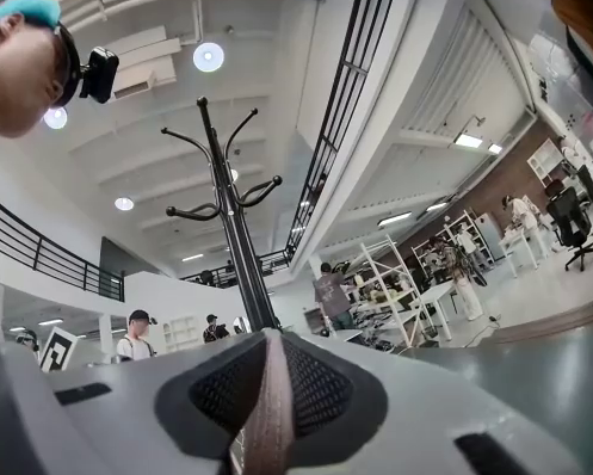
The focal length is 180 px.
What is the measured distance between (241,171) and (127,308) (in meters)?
6.138

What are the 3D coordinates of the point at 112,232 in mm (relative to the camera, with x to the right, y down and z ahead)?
(-6276, -237, 4376)

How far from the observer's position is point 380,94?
161.0 cm

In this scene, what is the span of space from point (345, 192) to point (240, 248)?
2.704 m

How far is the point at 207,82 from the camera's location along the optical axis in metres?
3.181

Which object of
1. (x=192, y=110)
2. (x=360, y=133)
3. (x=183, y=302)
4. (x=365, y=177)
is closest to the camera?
(x=360, y=133)

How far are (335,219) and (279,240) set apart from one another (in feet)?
20.910

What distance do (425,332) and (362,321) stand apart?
1302 millimetres

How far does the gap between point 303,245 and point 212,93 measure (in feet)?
15.135

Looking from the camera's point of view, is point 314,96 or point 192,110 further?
point 192,110

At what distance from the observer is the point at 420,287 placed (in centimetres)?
656.1

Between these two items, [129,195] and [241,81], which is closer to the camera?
[241,81]

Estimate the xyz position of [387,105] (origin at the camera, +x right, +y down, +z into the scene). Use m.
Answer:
(0.991, -1.385, 1.605)

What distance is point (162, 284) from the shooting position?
4681 millimetres

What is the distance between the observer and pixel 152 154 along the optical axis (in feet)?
13.227

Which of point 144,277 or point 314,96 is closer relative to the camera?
point 314,96

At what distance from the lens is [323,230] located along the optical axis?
3843 mm

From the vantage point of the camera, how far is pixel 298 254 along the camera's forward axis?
557.9 cm

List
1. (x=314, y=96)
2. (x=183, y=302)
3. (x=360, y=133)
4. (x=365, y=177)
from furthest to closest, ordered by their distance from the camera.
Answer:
(x=183, y=302)
(x=314, y=96)
(x=365, y=177)
(x=360, y=133)

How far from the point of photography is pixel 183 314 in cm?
438.9

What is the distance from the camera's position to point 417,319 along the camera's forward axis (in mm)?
2502

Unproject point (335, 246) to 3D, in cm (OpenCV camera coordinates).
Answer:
(120.9, 26.9, 552.0)

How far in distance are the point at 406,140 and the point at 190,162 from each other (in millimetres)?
5686
